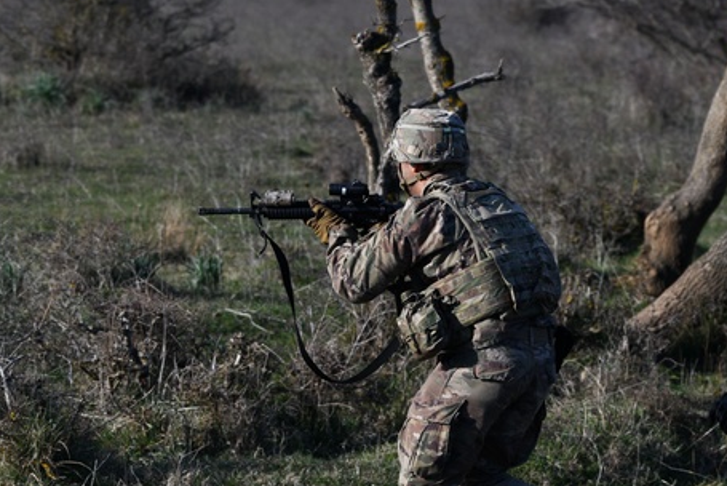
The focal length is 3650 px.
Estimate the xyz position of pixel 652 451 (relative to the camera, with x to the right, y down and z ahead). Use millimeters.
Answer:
(1424, 1026, 17941)

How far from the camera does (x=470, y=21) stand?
58.6 meters

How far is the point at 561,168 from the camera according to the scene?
25225 mm

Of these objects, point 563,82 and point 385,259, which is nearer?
point 385,259

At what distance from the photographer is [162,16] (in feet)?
125

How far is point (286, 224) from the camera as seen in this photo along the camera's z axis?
2478 centimetres

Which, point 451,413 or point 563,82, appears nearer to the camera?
point 451,413

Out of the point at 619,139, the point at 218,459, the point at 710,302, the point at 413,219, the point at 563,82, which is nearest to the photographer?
the point at 413,219

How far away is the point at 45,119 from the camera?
32.9 m

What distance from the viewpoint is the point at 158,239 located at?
22721mm

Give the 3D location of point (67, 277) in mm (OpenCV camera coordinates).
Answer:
(-1629, 189, 20086)

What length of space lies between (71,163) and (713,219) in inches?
199

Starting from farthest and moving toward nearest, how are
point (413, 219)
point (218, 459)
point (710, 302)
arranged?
point (710, 302)
point (218, 459)
point (413, 219)

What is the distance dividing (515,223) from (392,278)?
1.55ft

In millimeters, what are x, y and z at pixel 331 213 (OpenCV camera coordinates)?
(-113, -104, 12907)

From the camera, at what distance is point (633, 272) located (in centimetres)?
2294

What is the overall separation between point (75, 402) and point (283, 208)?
13.1 ft

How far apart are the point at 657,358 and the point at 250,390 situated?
10.2 ft

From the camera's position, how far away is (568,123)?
3269 centimetres

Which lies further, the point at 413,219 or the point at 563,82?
the point at 563,82

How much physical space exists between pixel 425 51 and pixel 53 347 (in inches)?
104

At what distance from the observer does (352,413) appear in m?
18.4

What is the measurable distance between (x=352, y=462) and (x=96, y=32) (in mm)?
19865
